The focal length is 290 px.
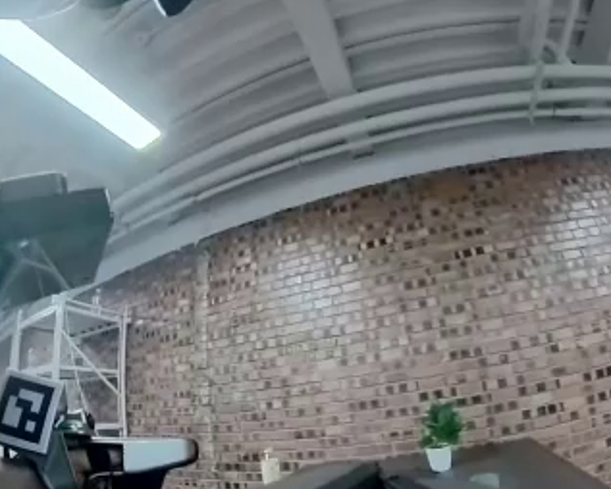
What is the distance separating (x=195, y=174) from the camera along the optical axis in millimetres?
2179

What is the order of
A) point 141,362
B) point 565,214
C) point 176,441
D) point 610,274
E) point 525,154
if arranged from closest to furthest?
point 176,441, point 610,274, point 565,214, point 525,154, point 141,362

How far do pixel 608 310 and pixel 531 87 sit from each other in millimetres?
1375

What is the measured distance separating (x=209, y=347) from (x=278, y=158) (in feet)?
4.249

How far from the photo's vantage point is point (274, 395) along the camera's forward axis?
1.542 meters

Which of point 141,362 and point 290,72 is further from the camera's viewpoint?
point 141,362

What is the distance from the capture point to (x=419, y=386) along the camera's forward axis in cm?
124.1

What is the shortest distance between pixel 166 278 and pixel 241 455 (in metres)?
1.471

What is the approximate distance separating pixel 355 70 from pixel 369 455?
2.243 metres

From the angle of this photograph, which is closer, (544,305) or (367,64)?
(544,305)

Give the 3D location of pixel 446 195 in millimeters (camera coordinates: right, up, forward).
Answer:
(819, 325, 1637)

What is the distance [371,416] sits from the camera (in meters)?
1.273

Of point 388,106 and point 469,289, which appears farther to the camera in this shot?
point 388,106

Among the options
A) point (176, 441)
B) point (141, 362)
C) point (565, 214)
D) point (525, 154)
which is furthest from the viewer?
point (141, 362)

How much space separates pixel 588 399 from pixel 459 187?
1.397 meters

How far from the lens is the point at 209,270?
2.148m

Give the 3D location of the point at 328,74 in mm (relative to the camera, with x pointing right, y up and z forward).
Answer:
(90, 924, 1548)

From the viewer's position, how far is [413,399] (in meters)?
1.224

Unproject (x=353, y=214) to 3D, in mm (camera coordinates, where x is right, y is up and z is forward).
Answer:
(294, 191, 1833)

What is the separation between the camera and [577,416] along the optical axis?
2.723ft

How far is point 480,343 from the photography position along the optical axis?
1.202 meters

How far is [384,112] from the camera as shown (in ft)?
5.902

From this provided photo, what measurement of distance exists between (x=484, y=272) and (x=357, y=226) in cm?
79.6
